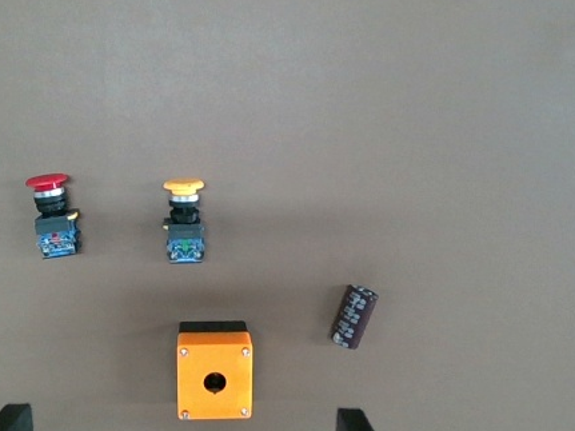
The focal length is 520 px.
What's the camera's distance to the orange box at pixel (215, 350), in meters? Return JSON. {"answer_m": 0.488}
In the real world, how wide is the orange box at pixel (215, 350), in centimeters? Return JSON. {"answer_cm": 7.1}
